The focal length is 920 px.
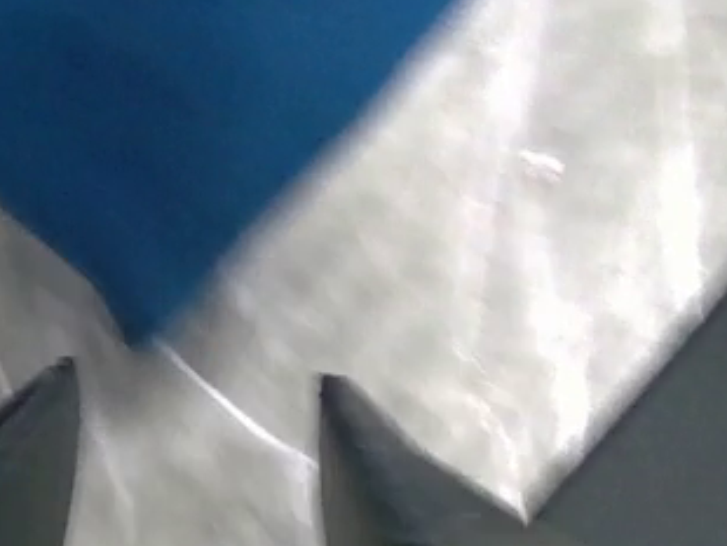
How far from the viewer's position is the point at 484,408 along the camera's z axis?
9.02 inches

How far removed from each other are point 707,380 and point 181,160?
0.578 ft

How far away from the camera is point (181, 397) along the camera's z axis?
0.18 m

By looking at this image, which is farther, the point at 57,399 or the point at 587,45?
the point at 587,45

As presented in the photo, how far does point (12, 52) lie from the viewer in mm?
146

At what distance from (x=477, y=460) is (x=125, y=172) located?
0.387 ft

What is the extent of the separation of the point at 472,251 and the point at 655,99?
0.213 ft

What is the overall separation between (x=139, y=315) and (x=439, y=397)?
8.0 centimetres

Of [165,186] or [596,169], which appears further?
[596,169]

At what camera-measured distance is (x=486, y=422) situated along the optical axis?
231mm

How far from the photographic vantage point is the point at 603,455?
0.26 metres

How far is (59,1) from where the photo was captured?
0.15 metres

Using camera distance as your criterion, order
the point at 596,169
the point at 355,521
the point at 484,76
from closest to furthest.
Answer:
1. the point at 355,521
2. the point at 484,76
3. the point at 596,169

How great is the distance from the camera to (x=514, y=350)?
23.0 cm

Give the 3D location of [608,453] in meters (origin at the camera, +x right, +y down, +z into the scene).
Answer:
(0.065, 0.049, 0.258)

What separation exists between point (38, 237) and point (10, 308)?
0.045ft

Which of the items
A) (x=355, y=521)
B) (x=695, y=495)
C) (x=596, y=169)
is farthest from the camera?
(x=695, y=495)

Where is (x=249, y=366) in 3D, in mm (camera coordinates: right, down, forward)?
(-24, 19, 188)

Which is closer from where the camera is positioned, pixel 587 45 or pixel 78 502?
pixel 78 502

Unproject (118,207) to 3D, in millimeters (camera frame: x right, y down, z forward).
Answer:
(-44, -12, 163)

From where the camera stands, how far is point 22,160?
5.96 inches

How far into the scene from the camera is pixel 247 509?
196 millimetres

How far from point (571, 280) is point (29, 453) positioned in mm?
159
